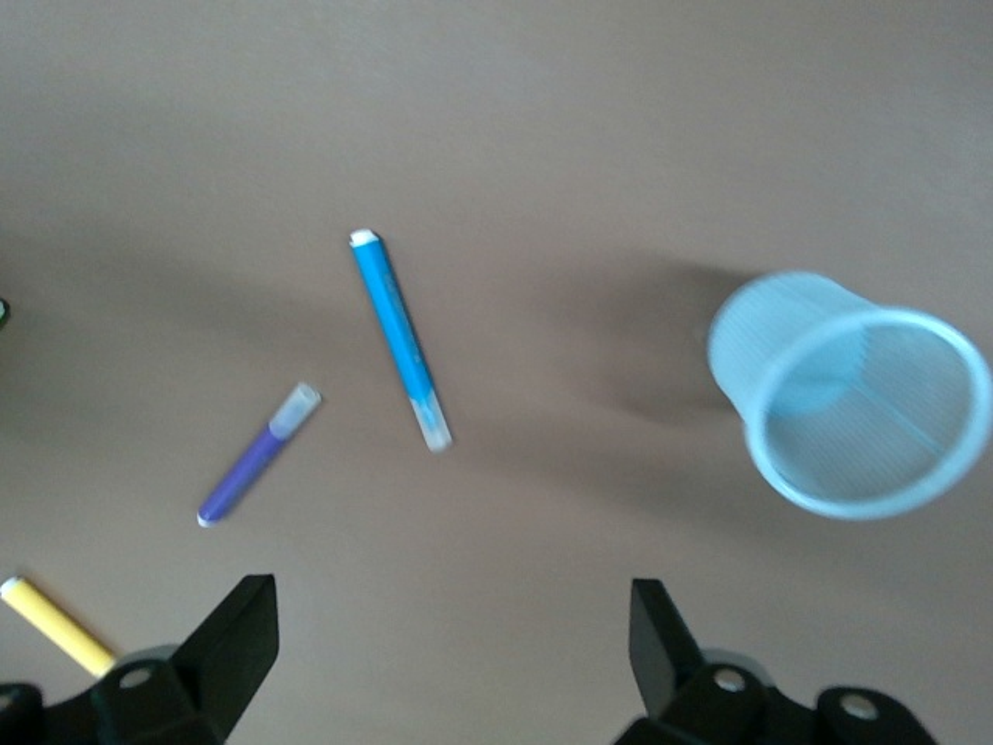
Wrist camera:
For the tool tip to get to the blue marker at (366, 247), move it 5.9 cm left, 10.9 cm up and 17.3 cm forward.
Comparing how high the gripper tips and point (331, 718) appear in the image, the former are higher.
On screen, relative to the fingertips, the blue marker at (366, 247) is higher.
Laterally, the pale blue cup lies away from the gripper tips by 20.0 cm right.
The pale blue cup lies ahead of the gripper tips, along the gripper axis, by 14.9 cm.
